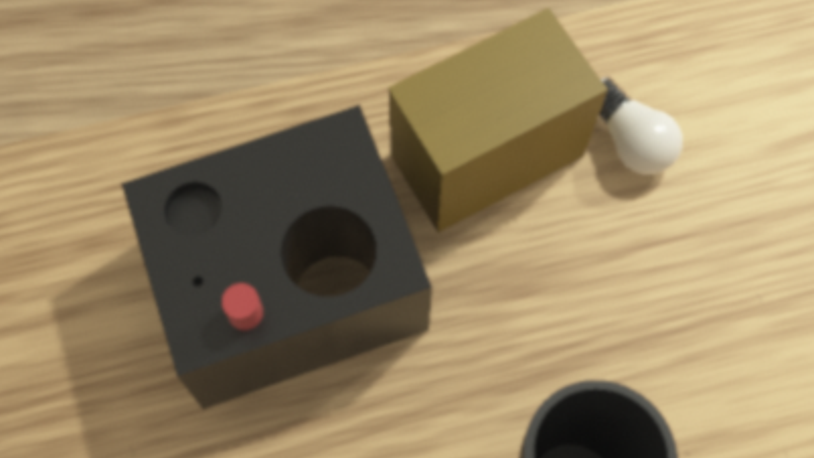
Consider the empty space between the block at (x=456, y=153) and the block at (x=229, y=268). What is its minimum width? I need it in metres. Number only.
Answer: 0.013
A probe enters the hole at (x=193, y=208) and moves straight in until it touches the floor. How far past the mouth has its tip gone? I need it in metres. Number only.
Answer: 0.008
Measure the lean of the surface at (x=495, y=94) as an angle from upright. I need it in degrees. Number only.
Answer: 90
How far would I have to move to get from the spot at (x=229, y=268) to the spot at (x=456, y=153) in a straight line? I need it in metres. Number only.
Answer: 0.104
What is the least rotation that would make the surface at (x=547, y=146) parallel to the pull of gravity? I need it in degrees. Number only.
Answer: 0
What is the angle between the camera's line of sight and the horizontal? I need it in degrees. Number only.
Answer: 69
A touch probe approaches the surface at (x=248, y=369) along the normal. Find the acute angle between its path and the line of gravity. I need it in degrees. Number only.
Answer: 90
